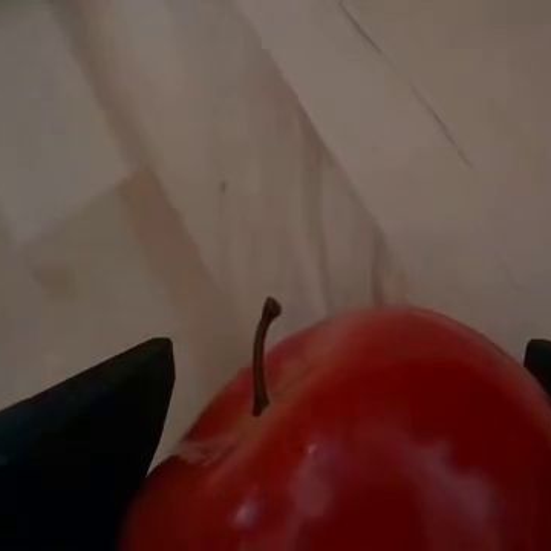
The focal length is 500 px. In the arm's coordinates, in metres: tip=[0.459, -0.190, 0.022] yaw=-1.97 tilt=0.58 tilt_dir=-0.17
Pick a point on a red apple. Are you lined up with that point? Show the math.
Red apple: at (357, 446)
Spot straight below the gripper: (359, 366)
Offset right in the picture ~ 0.003 m
Offset up in the picture ~ -0.012 m
Picture right, in the arm's axes = (cos(yaw), sin(yaw)) = (cos(-1.97), sin(-1.97)) = (-0.389, -0.921)
Picture up, in the arm's axes = (-sin(yaw), cos(yaw)) = (0.921, -0.389)
Move = offset right * picture right + offset up * picture up = 0.003 * (-0.389, -0.921) + (-0.012) * (0.921, -0.389) = (-0.012, 0.002) m
New position = tip + move = (0.459, -0.190) + (-0.012, 0.002) = (0.447, -0.188) m
Length of the move = sqrt((-0.012)**2 + 0.002**2) = 0.012 m
Lined up (within 0.02 m)? 0.012 < 0.02, so yes
